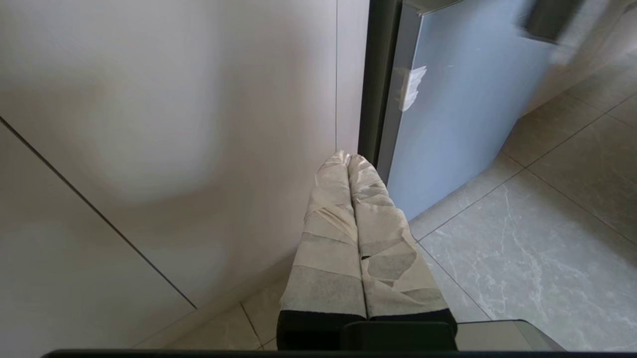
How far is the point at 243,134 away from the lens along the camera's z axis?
1.847 feet

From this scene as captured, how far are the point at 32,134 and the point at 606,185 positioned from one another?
171.0 cm

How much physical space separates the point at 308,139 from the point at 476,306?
0.766m

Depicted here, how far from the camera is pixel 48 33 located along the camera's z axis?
0.324 m

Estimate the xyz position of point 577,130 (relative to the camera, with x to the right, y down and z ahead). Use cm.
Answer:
(116.2, -23.2, 144.0)

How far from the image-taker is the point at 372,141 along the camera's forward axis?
796 mm

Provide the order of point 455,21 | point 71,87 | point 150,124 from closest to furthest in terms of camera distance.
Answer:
point 71,87
point 150,124
point 455,21

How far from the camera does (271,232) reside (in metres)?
0.842

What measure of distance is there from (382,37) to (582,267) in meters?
1.047

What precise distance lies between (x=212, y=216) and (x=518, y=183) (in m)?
1.182

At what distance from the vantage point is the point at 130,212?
1.725 ft

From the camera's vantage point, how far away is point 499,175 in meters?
1.302

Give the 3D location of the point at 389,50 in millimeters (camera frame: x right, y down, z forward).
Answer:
(134, -243, 602)

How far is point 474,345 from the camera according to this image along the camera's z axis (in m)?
0.682

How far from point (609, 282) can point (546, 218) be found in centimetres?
25.8

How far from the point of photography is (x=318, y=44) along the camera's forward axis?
53.5 centimetres

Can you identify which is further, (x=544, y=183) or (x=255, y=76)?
(x=544, y=183)

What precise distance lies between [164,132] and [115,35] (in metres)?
0.146

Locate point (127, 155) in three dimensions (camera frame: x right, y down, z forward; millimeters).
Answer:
(-269, -38, 458)

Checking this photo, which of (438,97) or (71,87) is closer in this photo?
(71,87)

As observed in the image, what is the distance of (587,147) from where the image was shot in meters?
1.377

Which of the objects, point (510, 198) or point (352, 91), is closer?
point (352, 91)

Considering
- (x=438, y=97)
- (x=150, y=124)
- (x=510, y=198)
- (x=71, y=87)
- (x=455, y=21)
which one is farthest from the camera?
(x=510, y=198)
